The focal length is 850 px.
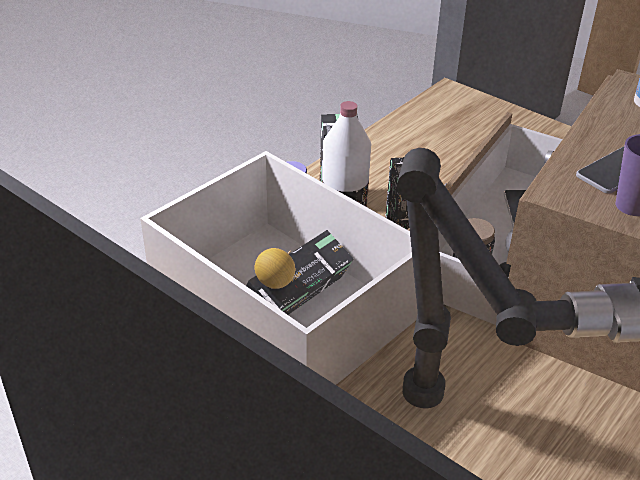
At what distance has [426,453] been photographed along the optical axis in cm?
76.2

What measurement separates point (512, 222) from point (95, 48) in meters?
2.582

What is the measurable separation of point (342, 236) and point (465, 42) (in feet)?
3.740

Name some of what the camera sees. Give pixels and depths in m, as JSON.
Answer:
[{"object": "phone", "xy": [603, 172], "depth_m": 1.378}]

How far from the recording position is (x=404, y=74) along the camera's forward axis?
3.631 metres

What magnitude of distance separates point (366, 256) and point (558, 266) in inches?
14.06

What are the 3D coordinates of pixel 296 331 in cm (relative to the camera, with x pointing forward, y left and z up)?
(128.2, 3.5, -13.7)

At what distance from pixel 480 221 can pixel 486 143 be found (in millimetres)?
255

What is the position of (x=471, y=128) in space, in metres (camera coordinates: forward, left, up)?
(2.050, -0.364, 0.268)

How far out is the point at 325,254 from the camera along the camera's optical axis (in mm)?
1548

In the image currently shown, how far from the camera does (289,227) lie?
5.558ft

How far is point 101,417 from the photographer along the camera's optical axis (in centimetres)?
123.3

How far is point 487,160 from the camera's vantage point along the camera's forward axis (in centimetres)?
175.3

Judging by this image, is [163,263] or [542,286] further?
[163,263]

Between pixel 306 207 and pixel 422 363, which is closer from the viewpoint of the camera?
pixel 422 363

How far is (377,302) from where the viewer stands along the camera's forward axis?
1390mm

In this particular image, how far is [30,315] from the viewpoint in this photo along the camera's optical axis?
48.13 inches

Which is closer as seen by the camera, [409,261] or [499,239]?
[409,261]
